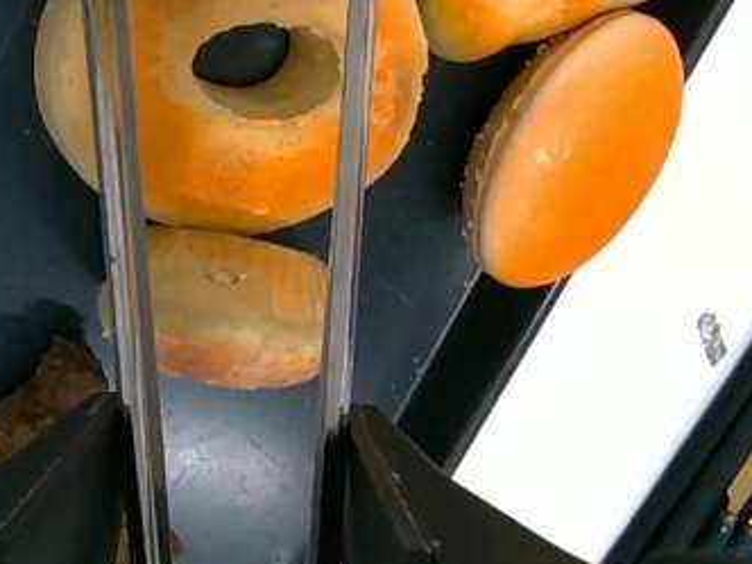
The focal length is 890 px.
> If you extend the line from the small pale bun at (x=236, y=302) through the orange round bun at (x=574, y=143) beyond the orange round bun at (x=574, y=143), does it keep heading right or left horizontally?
right
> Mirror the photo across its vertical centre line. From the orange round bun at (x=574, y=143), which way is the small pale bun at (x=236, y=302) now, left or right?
right
